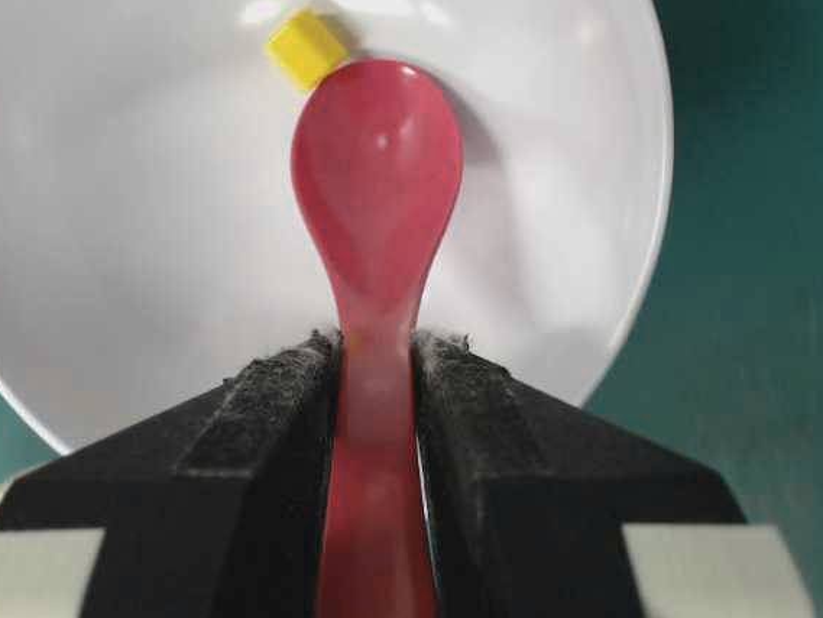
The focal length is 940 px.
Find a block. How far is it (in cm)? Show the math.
Position in the image: (307, 48)
Opposite edges: (283, 24), (326, 73)
Apparent span = √((326 − 283)² + (73 − 24)²) = 65 px
Actual span ≈ 1.5 cm
Depth = focal length × actual span ÷ apparent span = 940 × 1.5 ÷ 65 = 21.7 cm
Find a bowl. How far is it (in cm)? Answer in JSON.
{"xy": [109, 212], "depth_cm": 22.3}
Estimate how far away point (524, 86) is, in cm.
19.9
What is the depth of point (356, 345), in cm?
16.8
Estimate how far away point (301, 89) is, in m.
0.22
